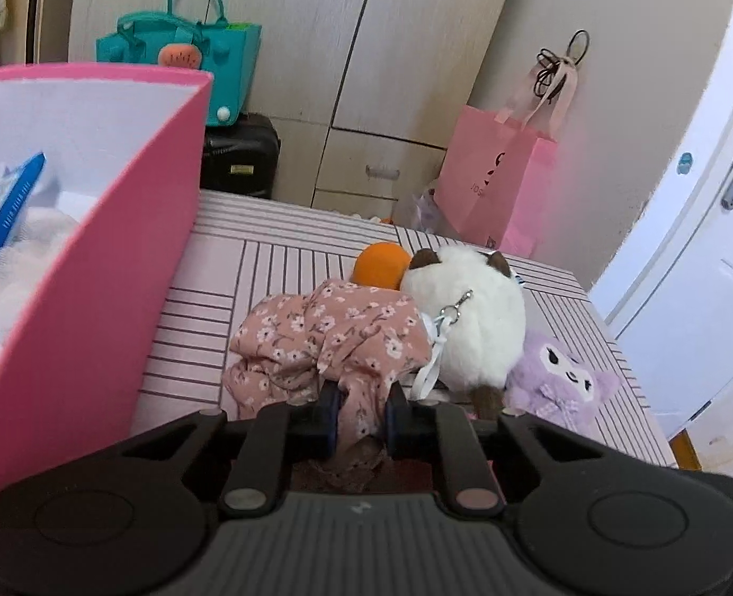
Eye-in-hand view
How far apart, point to point, are the tall pink box at (105, 261) and the crumpled pink floral cloth at (332, 336)? Answer in centimetres.
That's roughly 8.6 centimeters.
How far apart, point to point, are the pink paper bag at (499, 177) and the purple plush at (560, 379)? Answer in centimetres.
That's roughly 58.3 centimeters.
How far apart, point to point, are the black case at (240, 156) and the white round cat plush at (465, 309)? Answer in centimetres.
That's roughly 66.8 centimeters.
How far apart, point to point, are the spot at (245, 341) and the orange ball at (380, 264)? Answer in centimetres.
That's roughly 11.6 centimeters.
How far apart, point to point, are the spot at (629, 267) and the spot at (194, 55)? Answer in centimetres.
That's roughly 82.3 centimeters.
How far apart, point to point, are the spot at (37, 266) and the spot at (255, 322)? Answer in centimetres.
That's roughly 11.8 centimeters.
For this image, is the camera closer to the black case at (240, 156) or not, when compared with the tall pink box at (105, 261)?
nope
Estimate, in the real 3D scene, the distance from the spot at (448, 208) to the spot at (296, 136). Answer in centimetres.
Approximately 42.4 centimeters.
